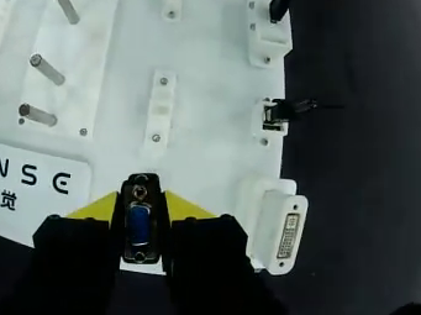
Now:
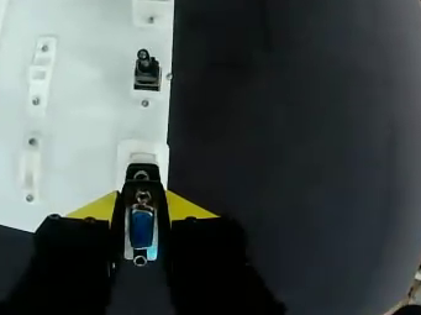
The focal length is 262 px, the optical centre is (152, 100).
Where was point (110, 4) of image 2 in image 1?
[227, 41]
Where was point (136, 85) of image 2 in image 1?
[263, 125]
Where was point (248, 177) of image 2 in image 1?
[337, 207]
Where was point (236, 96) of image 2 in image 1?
[332, 135]
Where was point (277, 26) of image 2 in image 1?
[359, 69]
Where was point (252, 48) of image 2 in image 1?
[342, 90]
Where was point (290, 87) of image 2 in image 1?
[369, 124]
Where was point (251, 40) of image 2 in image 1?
[341, 82]
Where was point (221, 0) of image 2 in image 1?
[317, 43]
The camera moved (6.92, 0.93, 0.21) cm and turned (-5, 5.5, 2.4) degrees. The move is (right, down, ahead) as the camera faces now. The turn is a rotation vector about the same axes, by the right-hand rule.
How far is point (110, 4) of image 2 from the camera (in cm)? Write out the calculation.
In image 1: (227, 41)
Lens distortion: too large to triangulate
Depth ≈ 19.0 cm
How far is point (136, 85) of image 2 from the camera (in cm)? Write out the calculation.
In image 1: (263, 125)
Lens distortion: too large to triangulate
Depth ≈ 16.6 cm
